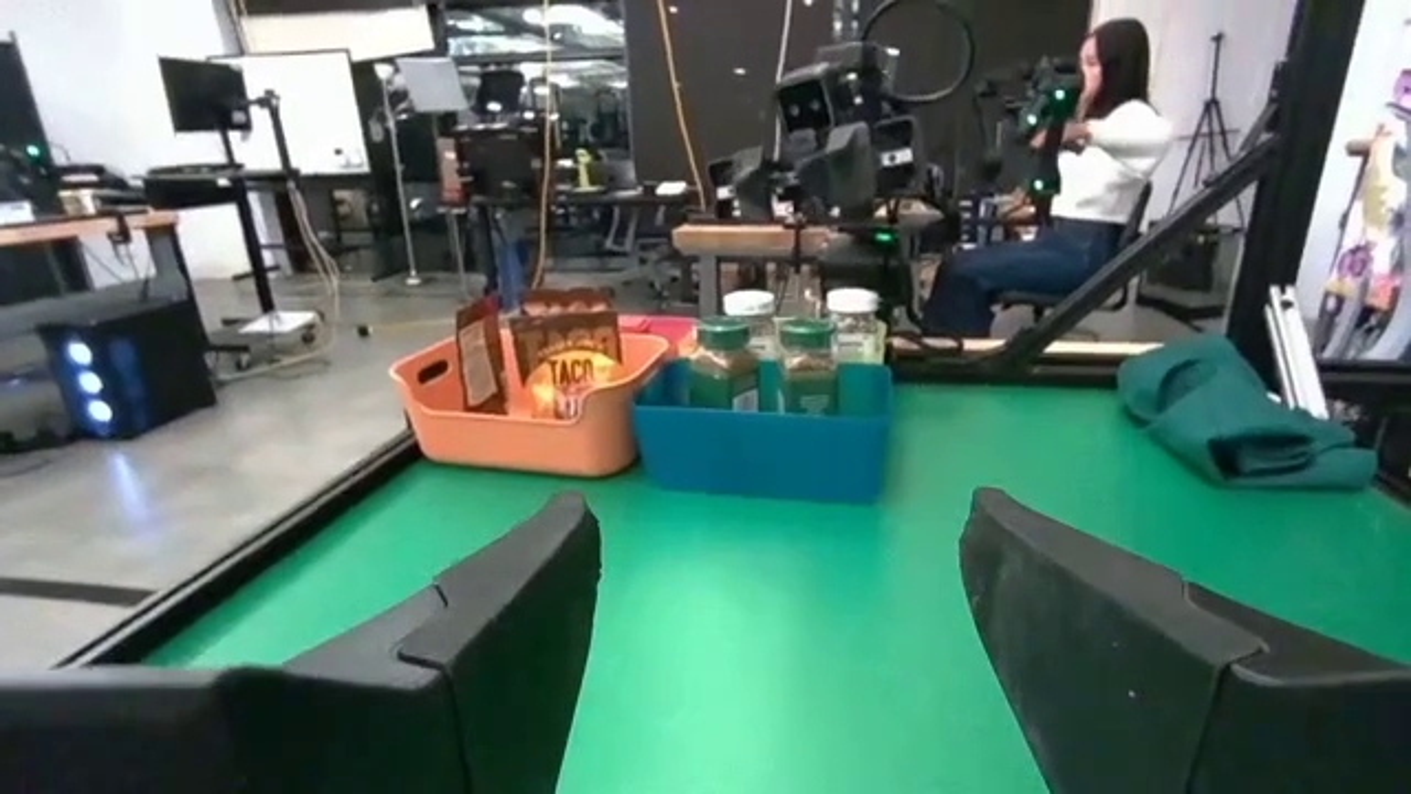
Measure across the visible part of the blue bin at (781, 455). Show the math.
Real size ≈ 18.1 cm
Opposite edges: (635, 428), (886, 434)
Size in the image = √((886 − 635)² + (434 − 428)²) = 251 px
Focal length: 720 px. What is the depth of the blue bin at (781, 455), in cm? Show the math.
Depth = focal length × real size / size in the image = 720 × 18.1 / 251 = 51.9 cm
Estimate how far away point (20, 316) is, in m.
2.927
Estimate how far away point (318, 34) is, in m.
4.635
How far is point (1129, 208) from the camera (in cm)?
226.4
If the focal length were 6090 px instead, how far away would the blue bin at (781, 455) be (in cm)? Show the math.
Depth = focal length × real size / size in the image = 6090 × 18.1 / 251 = 439.2 cm
